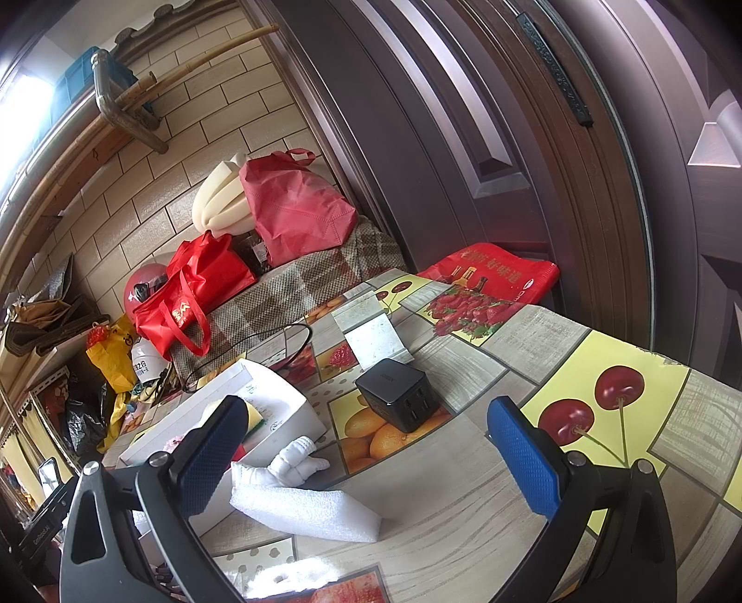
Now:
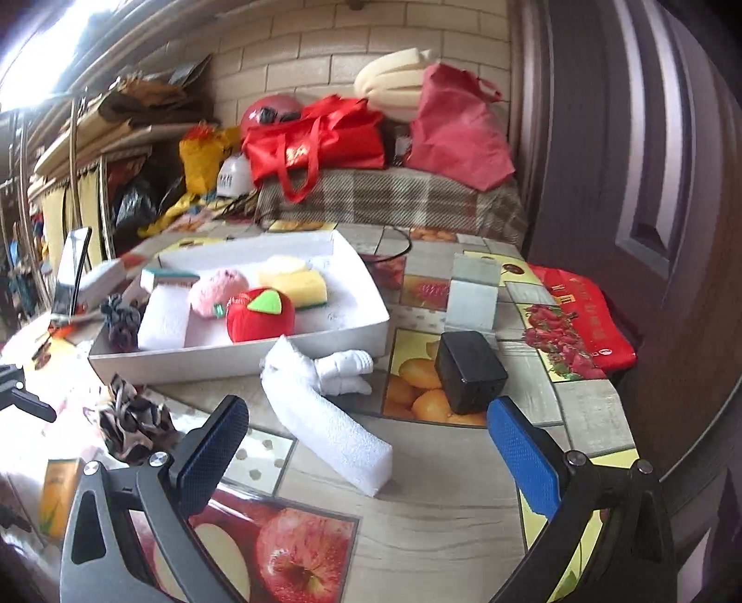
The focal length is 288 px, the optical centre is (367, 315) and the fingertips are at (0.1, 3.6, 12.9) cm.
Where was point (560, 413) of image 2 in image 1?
[501, 364]
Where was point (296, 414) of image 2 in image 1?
[277, 516]
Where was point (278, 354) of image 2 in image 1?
[237, 478]
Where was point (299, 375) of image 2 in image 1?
[260, 483]
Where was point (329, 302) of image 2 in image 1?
[265, 418]
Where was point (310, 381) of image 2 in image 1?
[271, 484]
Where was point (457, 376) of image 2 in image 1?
[384, 404]
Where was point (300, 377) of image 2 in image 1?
[262, 485]
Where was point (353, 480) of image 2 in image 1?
[352, 538]
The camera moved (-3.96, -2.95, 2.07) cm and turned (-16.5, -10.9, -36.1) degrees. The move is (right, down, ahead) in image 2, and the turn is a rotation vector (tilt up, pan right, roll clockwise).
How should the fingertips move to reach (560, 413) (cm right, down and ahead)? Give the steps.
Match in image 1: (501, 364)
Lens distortion: too large to triangulate
Estimated depth: about 19.5 cm
Right of the camera: about 16.6 cm
Down from the camera: about 8.5 cm
From the fingertips = (right, down, depth) - fingertips = (16.6, 8.5, 19.5) - (0.1, 3.6, 12.9) = (16.5, 4.9, 6.6) cm
Is that point where the fingertips would close? no
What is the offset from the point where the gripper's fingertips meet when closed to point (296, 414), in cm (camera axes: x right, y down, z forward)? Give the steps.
Match in image 1: (277, 516)
Lens distortion: too large to triangulate
Estimated depth: about 15.3 cm
Right of the camera: about -4.1 cm
Down from the camera: about 5.7 cm
From the fingertips = (right, down, depth) - fingertips = (-4.1, 5.7, 15.3) - (0.1, 3.6, 12.9) = (-4.2, 2.1, 2.4) cm
Is that point where the fingertips would close? no
